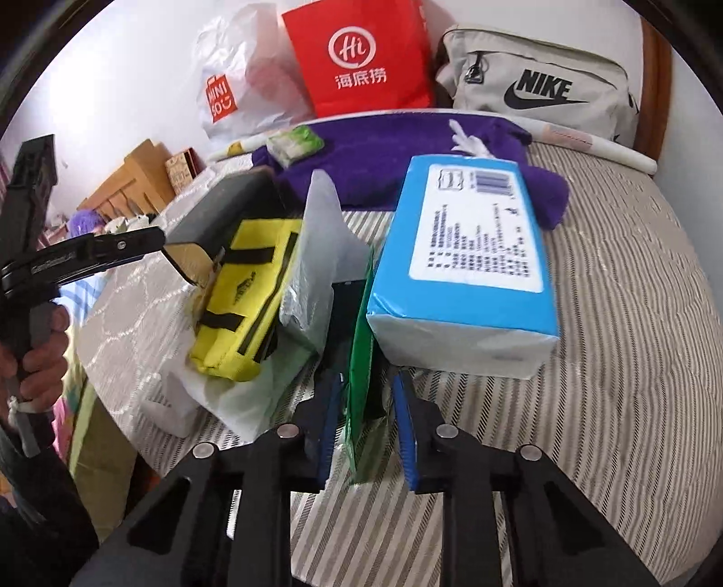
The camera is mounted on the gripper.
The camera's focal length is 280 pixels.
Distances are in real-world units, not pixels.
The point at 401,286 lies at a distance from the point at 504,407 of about 4in.
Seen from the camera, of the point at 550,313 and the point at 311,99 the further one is the point at 311,99.
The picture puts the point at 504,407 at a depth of 5in.
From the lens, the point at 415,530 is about 4in away.
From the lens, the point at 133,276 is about 13in away.
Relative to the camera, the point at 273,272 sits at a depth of 6in.
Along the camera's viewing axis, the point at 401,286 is 5in out.
